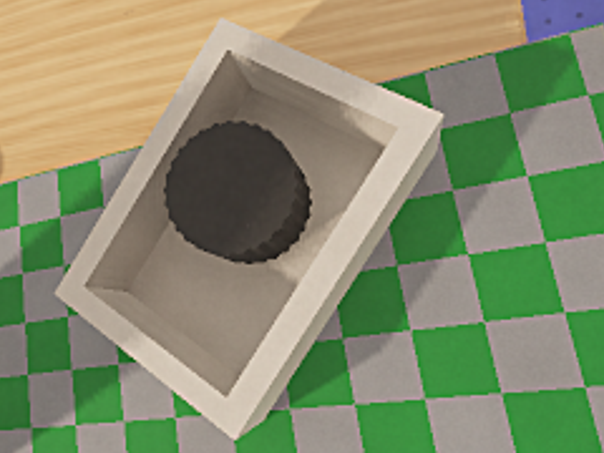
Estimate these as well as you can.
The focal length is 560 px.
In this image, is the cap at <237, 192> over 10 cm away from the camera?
Yes.
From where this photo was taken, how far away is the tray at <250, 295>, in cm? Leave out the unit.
17.9
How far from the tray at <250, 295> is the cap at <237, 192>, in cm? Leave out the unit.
3.9
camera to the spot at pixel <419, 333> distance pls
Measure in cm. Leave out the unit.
17.3
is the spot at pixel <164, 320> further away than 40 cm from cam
No.
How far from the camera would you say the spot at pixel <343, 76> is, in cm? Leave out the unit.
15.5
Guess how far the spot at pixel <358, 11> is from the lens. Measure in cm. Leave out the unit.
19.3
